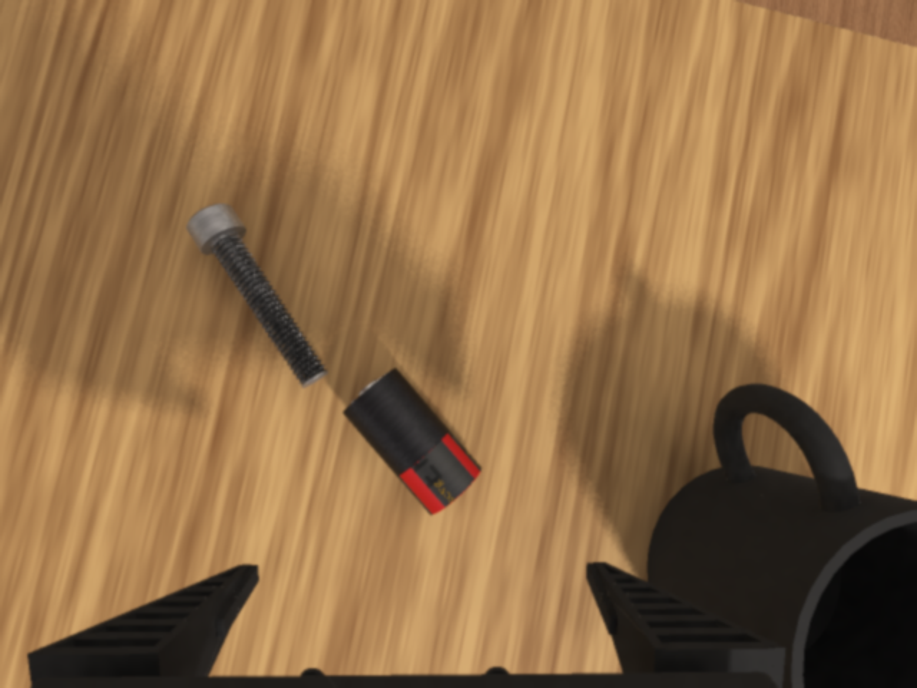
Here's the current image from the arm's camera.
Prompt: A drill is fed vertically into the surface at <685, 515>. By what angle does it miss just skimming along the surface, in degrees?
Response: ~0 degrees

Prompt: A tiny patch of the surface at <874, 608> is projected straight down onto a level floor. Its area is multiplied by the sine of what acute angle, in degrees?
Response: ~0 degrees

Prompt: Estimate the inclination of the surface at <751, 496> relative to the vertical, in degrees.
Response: ~0 degrees

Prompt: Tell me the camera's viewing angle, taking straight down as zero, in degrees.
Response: ~7 degrees

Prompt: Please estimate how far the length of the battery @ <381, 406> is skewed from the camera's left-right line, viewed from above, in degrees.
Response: ~49 degrees

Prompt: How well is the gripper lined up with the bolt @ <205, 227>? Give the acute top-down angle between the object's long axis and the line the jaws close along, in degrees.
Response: ~57 degrees

